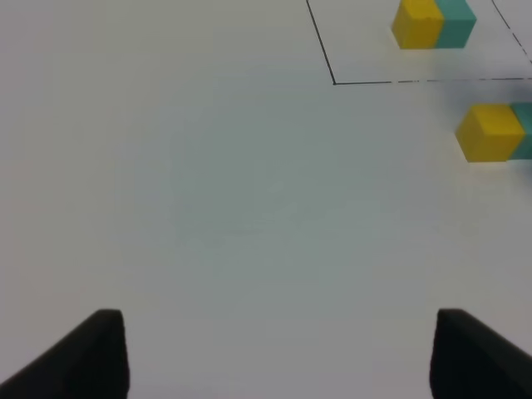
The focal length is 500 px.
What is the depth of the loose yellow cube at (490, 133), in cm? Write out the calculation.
Actual span ~ 5.4 cm
Endpoints: (490, 104), (490, 160)
Span in pixels = 160 - 104 = 56 px
Distance from the camera = focal length * actual span / span in pixels = 500 * 5.4 / 56 = 48.2 cm
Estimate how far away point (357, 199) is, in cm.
45.0
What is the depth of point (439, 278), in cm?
40.7
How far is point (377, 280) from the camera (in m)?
0.402
